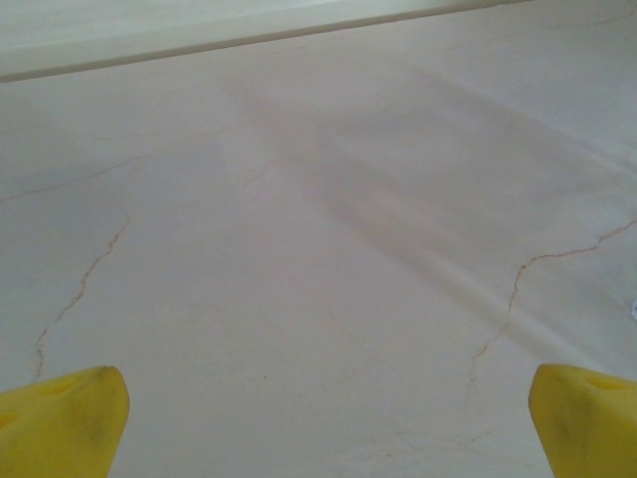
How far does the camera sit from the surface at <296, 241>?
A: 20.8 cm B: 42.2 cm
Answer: A
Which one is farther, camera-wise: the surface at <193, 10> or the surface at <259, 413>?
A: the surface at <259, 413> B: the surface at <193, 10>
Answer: B
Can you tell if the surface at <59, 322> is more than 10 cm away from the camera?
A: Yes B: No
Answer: A
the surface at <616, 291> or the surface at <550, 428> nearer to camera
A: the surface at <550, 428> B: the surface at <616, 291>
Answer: A
